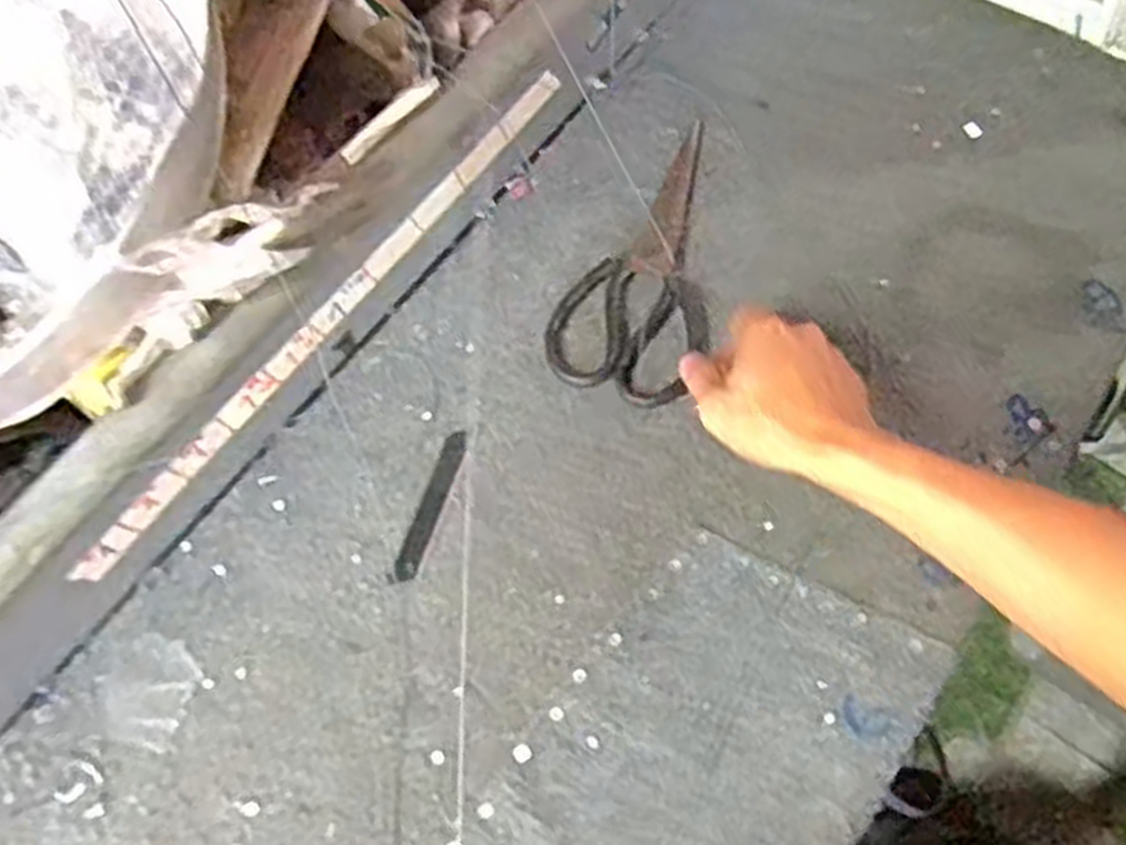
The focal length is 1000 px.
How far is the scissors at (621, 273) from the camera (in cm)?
67.0
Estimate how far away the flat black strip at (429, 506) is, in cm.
60.7
